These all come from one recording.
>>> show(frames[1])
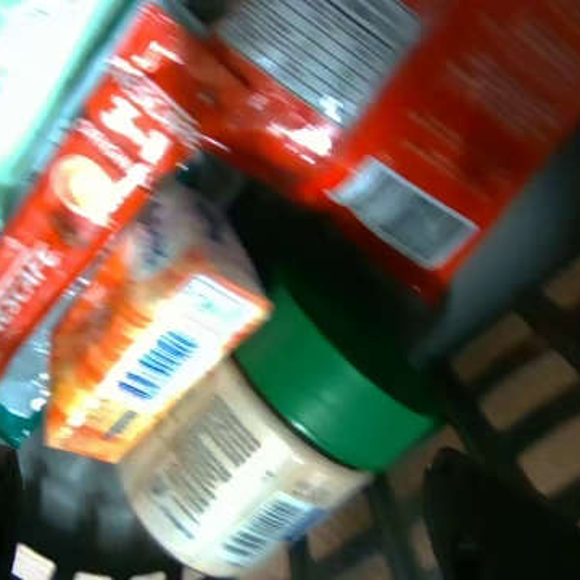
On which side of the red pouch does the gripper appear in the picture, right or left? Right
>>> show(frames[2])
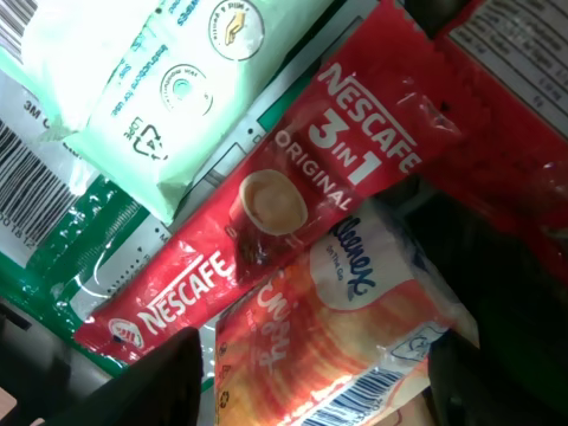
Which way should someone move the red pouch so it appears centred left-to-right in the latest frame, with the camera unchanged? Left
